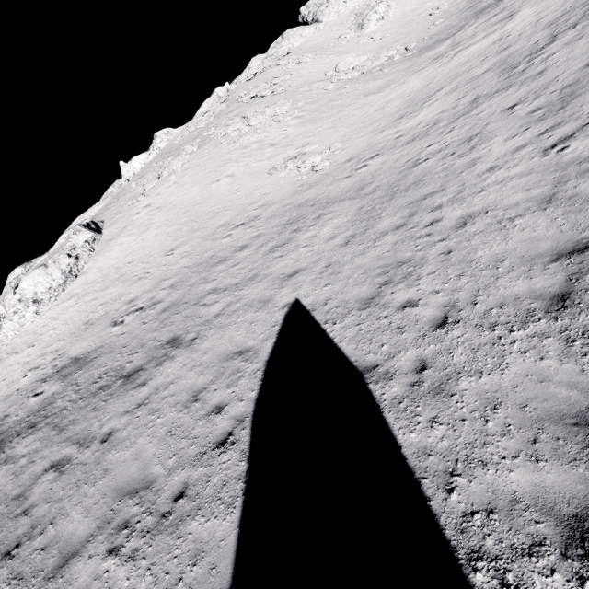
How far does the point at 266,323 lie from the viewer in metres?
10.1

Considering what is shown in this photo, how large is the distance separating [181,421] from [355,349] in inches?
204

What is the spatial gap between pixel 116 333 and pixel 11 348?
12.7m

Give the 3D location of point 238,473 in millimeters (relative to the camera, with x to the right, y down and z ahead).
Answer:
(-1170, 3761, 6188)

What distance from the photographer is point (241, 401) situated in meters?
7.79

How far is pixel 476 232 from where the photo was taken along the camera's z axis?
8750mm

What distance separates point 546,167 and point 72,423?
18126 mm

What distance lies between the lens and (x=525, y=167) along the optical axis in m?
9.91

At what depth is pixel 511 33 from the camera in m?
20.2

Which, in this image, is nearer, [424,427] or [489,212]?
[424,427]

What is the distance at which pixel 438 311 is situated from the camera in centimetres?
719

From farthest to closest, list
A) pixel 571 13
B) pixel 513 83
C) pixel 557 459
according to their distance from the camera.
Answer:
1. pixel 571 13
2. pixel 513 83
3. pixel 557 459

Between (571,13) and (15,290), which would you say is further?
(15,290)

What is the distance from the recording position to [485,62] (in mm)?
19062

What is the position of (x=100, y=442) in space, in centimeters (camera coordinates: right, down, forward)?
(-589, 449, 895)

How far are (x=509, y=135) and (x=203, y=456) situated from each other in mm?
15592

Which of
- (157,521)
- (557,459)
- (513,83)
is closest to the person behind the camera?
(557,459)

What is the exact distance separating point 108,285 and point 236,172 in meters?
13.1

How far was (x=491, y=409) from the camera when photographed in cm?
505

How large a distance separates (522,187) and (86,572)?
48.6 feet

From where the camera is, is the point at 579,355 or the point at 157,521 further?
the point at 157,521

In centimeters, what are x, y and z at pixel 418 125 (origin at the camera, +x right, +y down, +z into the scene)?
(735, -1003, 1748)

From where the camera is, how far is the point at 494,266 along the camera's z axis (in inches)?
293
